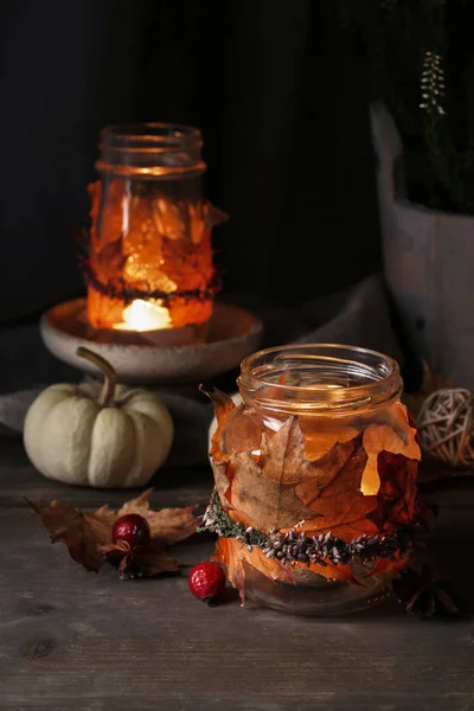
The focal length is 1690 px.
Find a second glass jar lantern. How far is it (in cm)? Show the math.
Location: (314, 478)
Edge pixels: (309, 613), (319, 345)
Size in pixels = sqrt((319 - 309)^2 + (613 - 345)^2) = 268 px
Actual size ≈ 11.1 cm
Distance = focal length * actual size / size in pixels = 1690 * 11.1 / 268 = 70.0 cm
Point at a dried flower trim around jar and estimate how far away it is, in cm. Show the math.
Location: (312, 505)
Edge pixels: (219, 495), (416, 514)
Size in pixels = sqrt((416 - 219)^2 + (514 - 495)^2) = 198 px
Actual size ≈ 8.1 cm
Distance = focal length * actual size / size in pixels = 1690 * 8.1 / 198 = 69.1 cm
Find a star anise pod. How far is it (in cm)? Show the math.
Location: (426, 595)
Edge pixels: (395, 580), (460, 612)
Size in pixels = sqrt((460 - 395)^2 + (612 - 580)^2) = 72 px
Actual size ≈ 3.1 cm
Distance = focal length * actual size / size in pixels = 1690 * 3.1 / 72 = 72.8 cm
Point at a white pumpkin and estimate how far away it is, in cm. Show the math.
Location: (97, 431)
Edge pixels: (24, 427), (172, 436)
Size in pixels = sqrt((172 - 24)^2 + (436 - 427)^2) = 148 px
Actual size ≈ 7.4 cm
Distance = focal length * actual size / size in pixels = 1690 * 7.4 / 148 = 84.5 cm
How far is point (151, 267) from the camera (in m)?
0.922
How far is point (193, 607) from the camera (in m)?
0.722
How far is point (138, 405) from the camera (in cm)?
86.1
